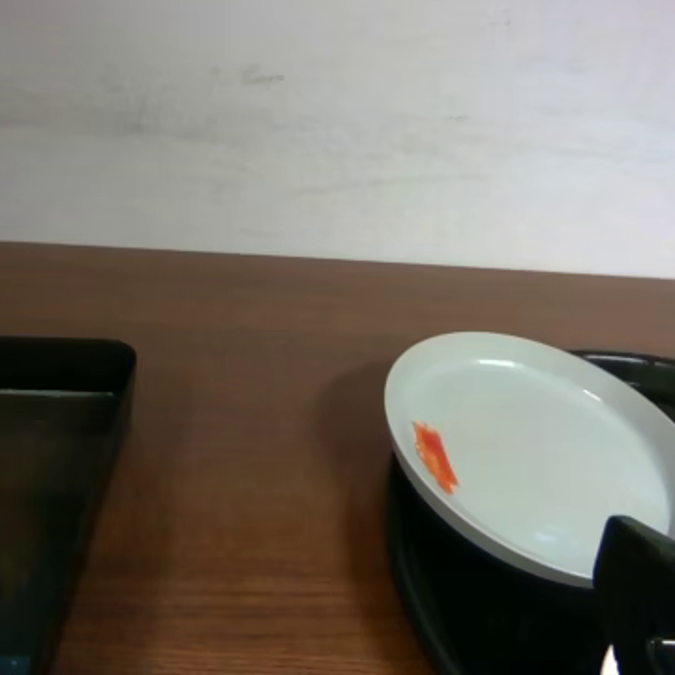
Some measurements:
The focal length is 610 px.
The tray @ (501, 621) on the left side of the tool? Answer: Nope
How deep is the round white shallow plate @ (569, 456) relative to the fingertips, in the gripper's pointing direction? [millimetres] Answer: 222 mm
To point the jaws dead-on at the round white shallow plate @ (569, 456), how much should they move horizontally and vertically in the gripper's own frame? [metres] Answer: Right by 0.158 m; down by 0.149 m
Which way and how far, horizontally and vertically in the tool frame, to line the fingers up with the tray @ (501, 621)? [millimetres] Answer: Right by 90 mm; down by 164 mm
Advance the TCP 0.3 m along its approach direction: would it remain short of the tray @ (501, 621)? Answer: Nope
